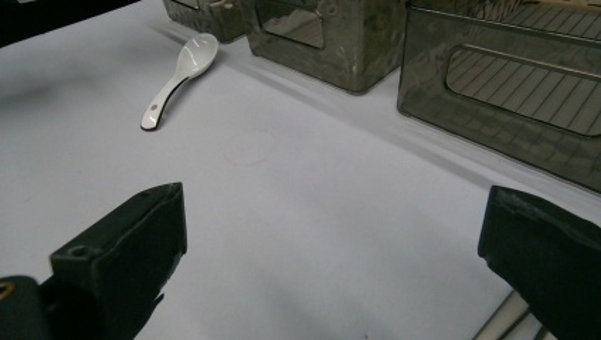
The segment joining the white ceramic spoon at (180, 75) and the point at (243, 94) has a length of 7.5 centimeters.
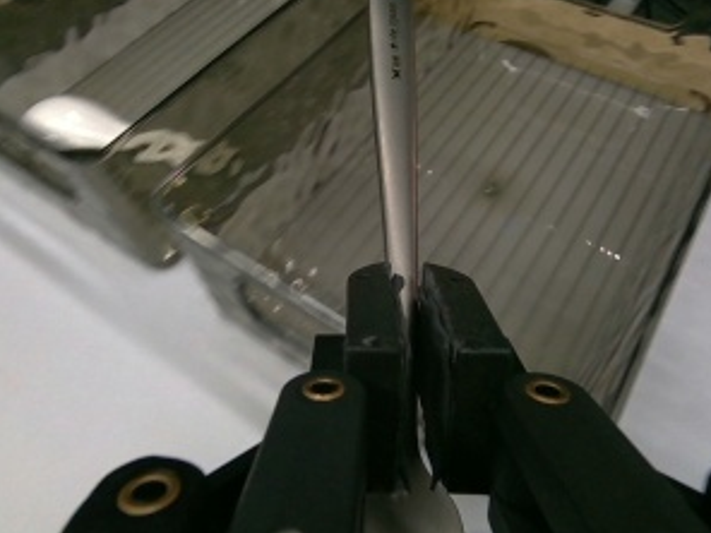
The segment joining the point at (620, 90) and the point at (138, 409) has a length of 30.3 centimeters.
